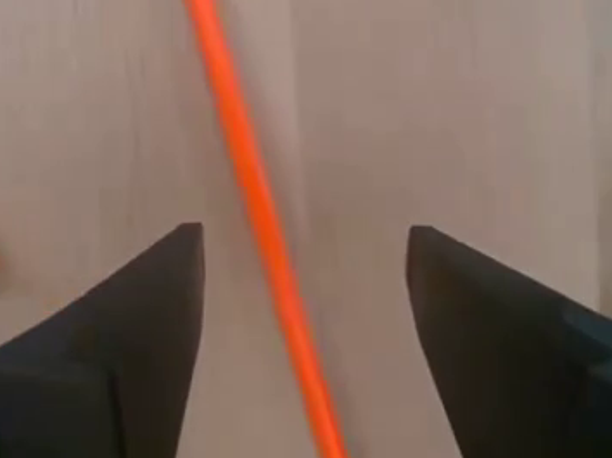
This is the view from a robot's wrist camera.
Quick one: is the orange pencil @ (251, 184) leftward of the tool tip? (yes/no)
yes
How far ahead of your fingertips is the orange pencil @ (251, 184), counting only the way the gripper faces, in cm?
5.6
